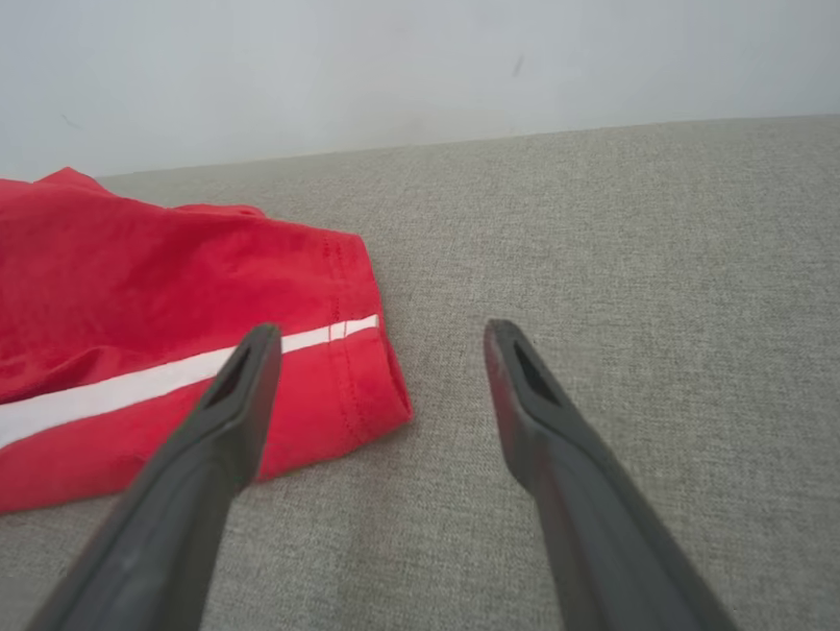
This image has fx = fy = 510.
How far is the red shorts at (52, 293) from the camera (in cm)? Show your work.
Actual span ~ 12.0 cm
Opposite edges: (37, 181), (80, 499)
Span in pixels = sqrt((80 - 37)**2 + (499 - 181)**2) = 321 px
Distance from the camera = focal length * actual span / span in pixels = 510 * 12.0 / 321 = 19.1 cm
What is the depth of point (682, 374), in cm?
15.6
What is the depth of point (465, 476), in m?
0.148
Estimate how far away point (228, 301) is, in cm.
19.6
